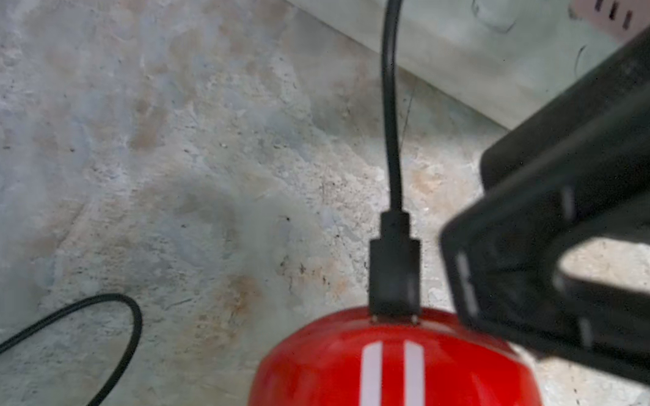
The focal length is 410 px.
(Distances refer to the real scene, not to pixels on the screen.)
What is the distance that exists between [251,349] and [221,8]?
11.4cm

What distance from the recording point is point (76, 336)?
13.9 centimetres

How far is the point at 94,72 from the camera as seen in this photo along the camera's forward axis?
0.518ft

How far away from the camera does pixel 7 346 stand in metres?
0.135

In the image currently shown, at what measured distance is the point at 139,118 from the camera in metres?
0.156

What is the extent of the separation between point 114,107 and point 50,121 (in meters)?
0.019

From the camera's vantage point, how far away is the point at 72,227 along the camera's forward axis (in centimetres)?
14.7

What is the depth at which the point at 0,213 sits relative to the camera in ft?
0.478

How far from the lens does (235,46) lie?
164 millimetres

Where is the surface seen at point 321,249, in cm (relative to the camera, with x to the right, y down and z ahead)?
(-0.1, 1.7, 15.0)

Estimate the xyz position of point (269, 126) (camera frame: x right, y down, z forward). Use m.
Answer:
(-0.019, -0.024, 0.159)

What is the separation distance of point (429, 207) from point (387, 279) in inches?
3.42

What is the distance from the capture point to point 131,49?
0.161 metres

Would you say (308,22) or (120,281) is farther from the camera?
(308,22)

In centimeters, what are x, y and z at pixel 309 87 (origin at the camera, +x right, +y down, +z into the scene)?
(-0.4, -3.8, 16.3)

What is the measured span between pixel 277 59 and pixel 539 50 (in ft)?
0.307

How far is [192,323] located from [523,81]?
0.137 meters

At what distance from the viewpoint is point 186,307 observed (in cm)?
14.3

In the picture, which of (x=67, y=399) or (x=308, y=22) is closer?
(x=67, y=399)

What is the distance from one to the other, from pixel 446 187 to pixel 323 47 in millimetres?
68
